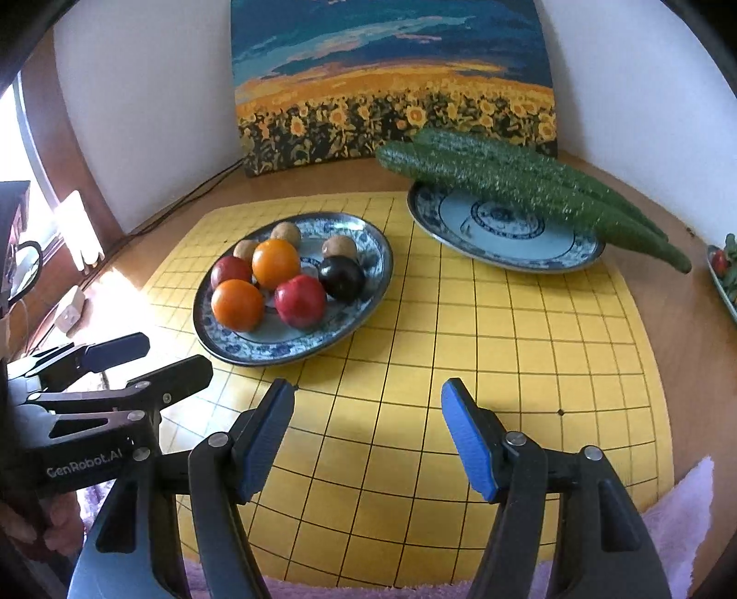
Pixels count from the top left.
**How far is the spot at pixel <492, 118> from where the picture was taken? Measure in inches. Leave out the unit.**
12.0

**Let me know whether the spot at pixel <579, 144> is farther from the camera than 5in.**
Yep.

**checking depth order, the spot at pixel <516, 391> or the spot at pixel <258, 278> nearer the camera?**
spot at pixel <516, 391>

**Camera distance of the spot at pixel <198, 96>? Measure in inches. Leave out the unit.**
12.9

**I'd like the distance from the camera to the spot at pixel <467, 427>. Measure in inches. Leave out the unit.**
3.3

